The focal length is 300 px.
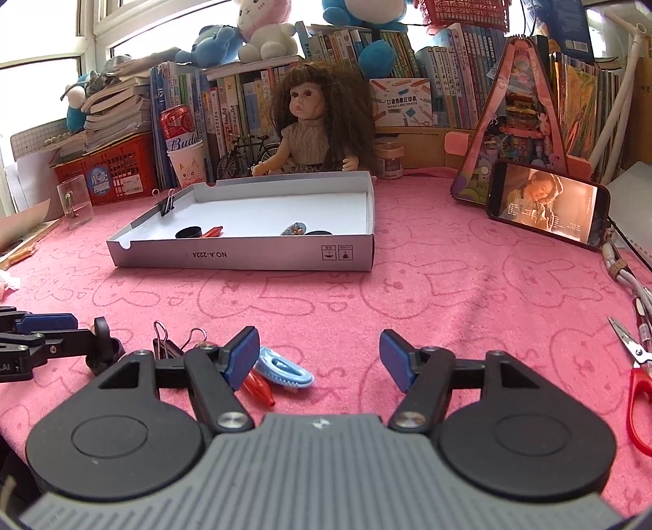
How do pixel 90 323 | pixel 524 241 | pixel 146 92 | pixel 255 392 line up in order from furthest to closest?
1. pixel 146 92
2. pixel 524 241
3. pixel 90 323
4. pixel 255 392

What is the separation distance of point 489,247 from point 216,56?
660 millimetres

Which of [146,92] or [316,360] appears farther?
[146,92]

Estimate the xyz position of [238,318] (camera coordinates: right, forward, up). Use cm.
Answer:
(-6.5, 22.3, -4.4)

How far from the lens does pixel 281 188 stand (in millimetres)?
466

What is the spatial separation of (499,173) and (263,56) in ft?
1.667

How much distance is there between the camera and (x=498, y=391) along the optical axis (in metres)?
0.061

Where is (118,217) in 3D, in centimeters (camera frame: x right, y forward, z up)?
(-41.0, 50.6, 8.6)

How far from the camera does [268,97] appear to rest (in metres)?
0.563

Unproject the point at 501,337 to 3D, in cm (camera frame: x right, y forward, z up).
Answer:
(12.2, 17.8, -5.3)

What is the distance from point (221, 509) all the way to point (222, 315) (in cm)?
20.3

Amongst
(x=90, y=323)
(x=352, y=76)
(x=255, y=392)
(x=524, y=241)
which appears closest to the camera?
(x=255, y=392)

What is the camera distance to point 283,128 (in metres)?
0.522

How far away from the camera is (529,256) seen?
263 millimetres

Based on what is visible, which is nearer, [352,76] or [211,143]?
[352,76]

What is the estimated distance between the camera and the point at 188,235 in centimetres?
34.5

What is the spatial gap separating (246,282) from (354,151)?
1.024 ft

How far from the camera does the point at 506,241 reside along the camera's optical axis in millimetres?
294

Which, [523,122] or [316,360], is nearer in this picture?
[316,360]

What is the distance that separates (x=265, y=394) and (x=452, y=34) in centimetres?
64.9

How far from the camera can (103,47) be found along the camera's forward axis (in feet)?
2.066

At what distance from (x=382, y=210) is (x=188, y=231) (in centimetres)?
25.1

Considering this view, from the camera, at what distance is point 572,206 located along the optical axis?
0.270 m
